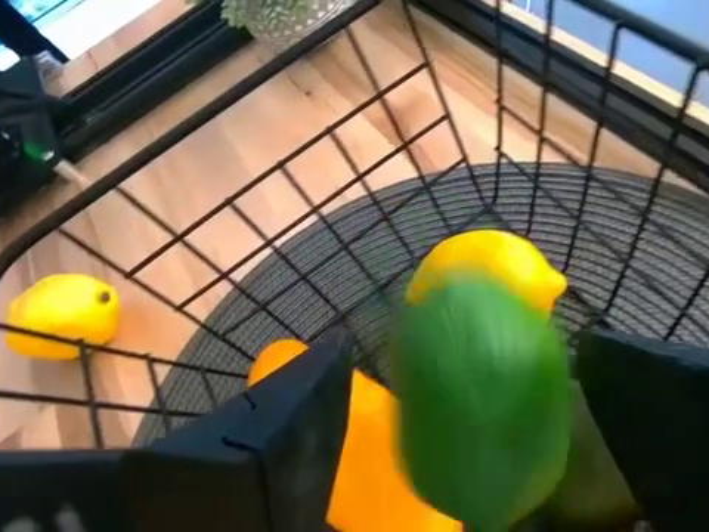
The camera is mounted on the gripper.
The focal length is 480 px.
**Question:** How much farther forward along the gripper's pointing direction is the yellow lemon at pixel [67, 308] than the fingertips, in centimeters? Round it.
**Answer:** 16

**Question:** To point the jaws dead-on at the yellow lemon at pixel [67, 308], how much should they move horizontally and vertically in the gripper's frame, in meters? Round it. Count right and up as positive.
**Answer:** [-0.22, -0.06]

